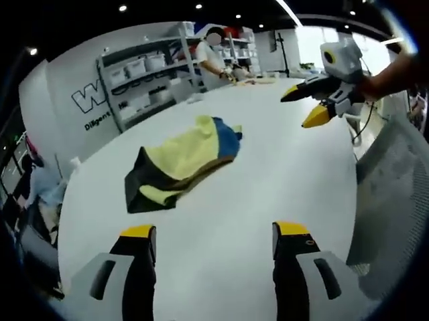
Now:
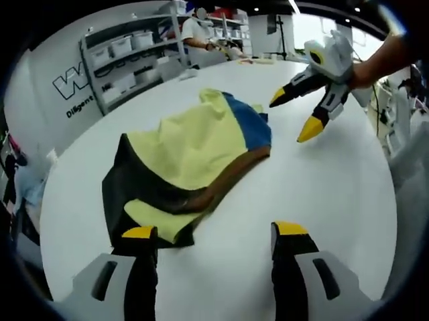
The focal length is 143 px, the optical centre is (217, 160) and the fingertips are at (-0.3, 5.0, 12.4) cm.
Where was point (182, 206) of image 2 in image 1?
[173, 186]
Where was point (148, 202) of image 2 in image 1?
[154, 186]
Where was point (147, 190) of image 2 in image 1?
[154, 179]
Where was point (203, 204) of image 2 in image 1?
[184, 186]
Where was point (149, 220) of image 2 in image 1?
[152, 193]
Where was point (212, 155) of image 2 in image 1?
[195, 161]
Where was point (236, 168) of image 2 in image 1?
[207, 167]
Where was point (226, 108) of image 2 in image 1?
[213, 130]
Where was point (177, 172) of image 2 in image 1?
[173, 170]
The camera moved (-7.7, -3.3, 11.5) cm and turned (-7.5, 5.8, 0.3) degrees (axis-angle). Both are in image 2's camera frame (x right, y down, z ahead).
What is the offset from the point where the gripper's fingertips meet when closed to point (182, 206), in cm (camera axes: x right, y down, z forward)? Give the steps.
Match in image 1: (173, 186)
Lens distortion: small
With the camera's turn undone = (173, 186) rotated by (7.5, -5.8, -0.3) degrees = (157, 168)
Shift in y = 168 − 206 = -38 px
Pixels from centre = 168 − 160 = 8 px
Depth = (focal length × move down − pixels from centre × move ahead) ÷ shift = (143 × (-3.3) − 8 × 11.5) ÷ (-38) = (-471.9 − 92) ÷ (-38) = -563.9 ÷ (-38) = 14.8 cm
Right of the camera ≈ -3.8 cm
Down from the camera ≈ 5.1 cm
Offset = (right, down, depth) − fingertips = (-3.8, 5.1, 14.8) − (-0.3, 5.0, 12.4) = (-3.5, 0.1, 2.4) cm
Between the fingers? no
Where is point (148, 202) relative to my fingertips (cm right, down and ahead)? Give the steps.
Match in image 1: (154, 186)
Lens distortion: noticeable, but triangulation still works here
With the camera's turn undone = (154, 186) rotated by (7.5, -5.8, -0.3) degrees = (137, 168)
Shift in y = 168 − 202 = -34 px
Pixels from centre = 168 − 160 = 8 px
Depth = (focal length × move down − pixels from centre × move ahead) ÷ shift = (143 × (-3.3) − 8 × 11.5) ÷ (-34) = (-471.9 − 92) ÷ (-34) = -563.9 ÷ (-34) = 16.6 cm
Right of the camera ≈ -9.0 cm
Down from the camera ≈ 5.6 cm
Offset = (right, down, depth) − fingertips = (-9.0, 5.6, 16.6) − (-0.3, 5.0, 12.4) = (-8.7, 0.6, 4.2) cm
Between the fingers? no
